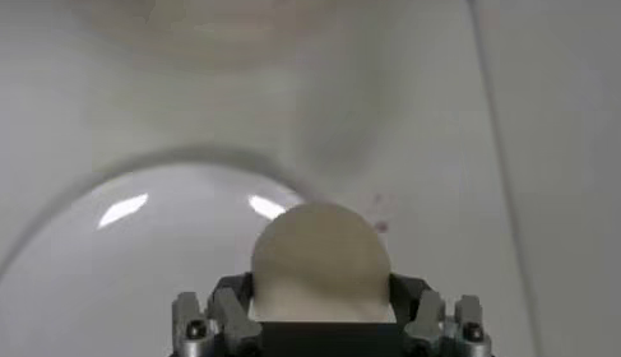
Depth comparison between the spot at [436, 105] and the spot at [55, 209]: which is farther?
spot at [436, 105]

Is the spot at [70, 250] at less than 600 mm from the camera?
yes

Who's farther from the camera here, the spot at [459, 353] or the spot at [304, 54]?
spot at [304, 54]

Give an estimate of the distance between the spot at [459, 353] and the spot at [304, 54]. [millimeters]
351

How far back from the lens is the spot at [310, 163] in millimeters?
411

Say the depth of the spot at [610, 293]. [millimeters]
339

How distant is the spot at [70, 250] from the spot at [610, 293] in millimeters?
441

